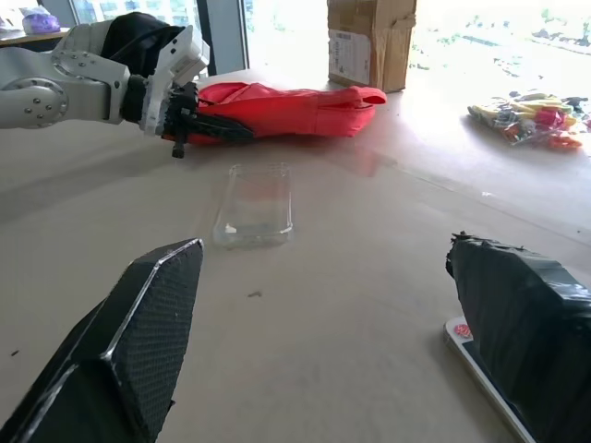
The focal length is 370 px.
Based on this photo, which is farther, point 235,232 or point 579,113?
point 579,113

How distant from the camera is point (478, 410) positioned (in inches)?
6.43

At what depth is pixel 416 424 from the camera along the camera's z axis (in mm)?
160

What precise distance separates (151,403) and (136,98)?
0.353 m

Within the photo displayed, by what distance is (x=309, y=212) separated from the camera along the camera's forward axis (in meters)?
0.299

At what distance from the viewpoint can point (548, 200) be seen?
288 mm

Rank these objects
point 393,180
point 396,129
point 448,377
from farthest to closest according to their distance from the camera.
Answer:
point 396,129, point 393,180, point 448,377

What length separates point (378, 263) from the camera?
9.58 inches

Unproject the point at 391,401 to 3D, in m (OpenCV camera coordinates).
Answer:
(0.048, 0.085, 0.170)

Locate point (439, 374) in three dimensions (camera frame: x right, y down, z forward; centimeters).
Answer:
(7.4, 7.6, 17.9)

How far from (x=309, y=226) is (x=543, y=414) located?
22.2cm

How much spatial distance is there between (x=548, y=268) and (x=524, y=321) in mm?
12

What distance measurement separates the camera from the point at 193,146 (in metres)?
0.428

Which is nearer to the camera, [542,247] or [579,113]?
[542,247]

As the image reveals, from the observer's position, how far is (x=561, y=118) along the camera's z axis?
36.8 cm

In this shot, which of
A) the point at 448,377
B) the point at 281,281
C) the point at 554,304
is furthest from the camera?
the point at 281,281

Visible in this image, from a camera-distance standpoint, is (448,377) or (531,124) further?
(531,124)

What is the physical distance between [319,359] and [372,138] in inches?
11.36

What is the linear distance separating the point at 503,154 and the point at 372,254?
0.707ft

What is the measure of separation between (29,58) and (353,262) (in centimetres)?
32.2

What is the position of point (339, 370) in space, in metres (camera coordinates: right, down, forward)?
(0.025, 0.076, 0.184)

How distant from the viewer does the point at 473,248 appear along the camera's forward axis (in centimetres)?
8.9

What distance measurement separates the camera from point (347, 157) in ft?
1.244
